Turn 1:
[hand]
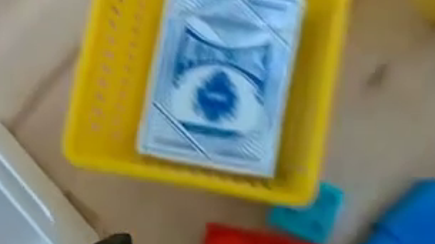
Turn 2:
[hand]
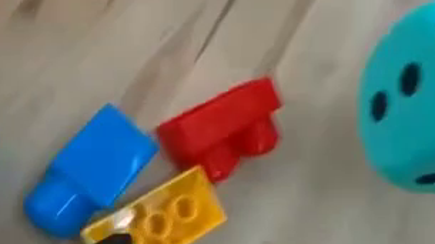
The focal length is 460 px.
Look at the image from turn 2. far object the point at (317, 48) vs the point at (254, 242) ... the point at (317, 48)
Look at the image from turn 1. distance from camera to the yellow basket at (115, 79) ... 234 mm
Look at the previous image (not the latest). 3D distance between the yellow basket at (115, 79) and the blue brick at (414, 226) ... 165 mm
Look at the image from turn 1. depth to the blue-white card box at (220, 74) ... 227 mm
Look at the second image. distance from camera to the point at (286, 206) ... 277 mm
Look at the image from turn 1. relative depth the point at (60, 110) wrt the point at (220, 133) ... 46 mm
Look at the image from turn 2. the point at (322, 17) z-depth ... 320 mm
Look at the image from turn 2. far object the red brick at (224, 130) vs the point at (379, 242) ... the point at (379, 242)
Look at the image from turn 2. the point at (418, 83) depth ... 223 mm
